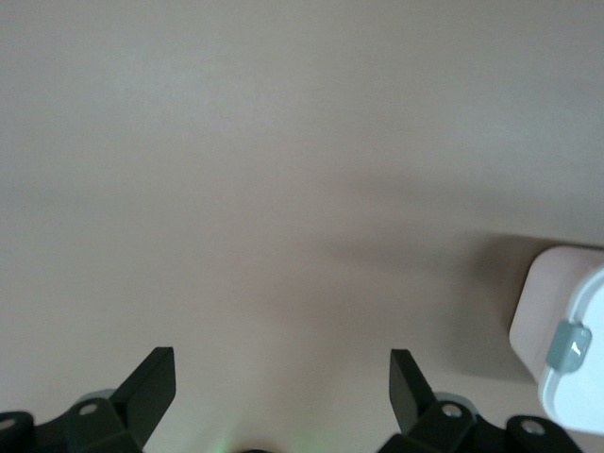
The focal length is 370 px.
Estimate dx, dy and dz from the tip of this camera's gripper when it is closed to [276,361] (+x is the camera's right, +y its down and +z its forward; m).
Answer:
(-0.040, 0.164, 0.465)

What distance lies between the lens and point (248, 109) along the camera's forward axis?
525 millimetres

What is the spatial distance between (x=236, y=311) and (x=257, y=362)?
0.102 m

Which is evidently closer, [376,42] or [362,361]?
[376,42]

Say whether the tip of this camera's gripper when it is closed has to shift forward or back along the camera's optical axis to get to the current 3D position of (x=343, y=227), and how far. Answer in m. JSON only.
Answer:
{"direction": "forward", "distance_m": 0.403}

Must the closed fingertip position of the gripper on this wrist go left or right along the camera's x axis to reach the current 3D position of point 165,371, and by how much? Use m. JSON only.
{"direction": "left", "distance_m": 0.045}

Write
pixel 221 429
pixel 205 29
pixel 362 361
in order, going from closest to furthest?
pixel 205 29 → pixel 362 361 → pixel 221 429

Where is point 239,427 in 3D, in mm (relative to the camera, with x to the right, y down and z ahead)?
(-121, 362, 667)

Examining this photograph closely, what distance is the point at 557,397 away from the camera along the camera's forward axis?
458 millimetres

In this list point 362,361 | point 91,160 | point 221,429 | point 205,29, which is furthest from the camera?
point 221,429

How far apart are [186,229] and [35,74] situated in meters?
0.302

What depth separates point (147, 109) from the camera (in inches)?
20.72

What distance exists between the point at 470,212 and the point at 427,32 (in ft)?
0.873

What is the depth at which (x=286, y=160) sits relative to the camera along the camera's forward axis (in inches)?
21.37

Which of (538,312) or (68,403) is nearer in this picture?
(538,312)

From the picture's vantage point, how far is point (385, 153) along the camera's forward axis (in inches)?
21.19

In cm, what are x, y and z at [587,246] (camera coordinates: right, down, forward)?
(44.4, 2.5, 56.9)

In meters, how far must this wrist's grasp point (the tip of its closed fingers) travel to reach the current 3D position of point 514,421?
0.094

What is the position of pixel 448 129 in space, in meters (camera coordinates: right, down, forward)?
(0.209, -0.146, 0.528)

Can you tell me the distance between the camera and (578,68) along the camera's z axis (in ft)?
1.657

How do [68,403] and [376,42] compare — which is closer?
[376,42]

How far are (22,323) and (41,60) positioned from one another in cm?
42.5

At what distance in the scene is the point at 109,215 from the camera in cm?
56.7

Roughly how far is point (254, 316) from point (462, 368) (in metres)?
0.370

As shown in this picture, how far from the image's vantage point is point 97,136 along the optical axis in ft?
1.761

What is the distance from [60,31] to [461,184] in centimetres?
61.1

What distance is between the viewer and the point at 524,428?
0.094m
